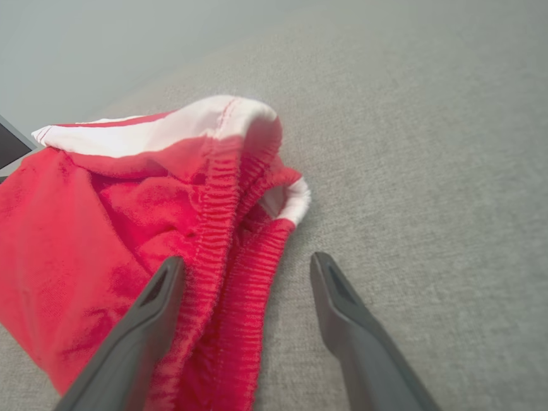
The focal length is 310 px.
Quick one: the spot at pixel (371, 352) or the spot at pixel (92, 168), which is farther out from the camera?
The spot at pixel (92, 168)
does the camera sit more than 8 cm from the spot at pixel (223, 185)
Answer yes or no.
Yes
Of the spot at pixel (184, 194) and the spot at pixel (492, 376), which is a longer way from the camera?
The spot at pixel (184, 194)
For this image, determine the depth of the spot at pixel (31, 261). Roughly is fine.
Approximately 13 cm
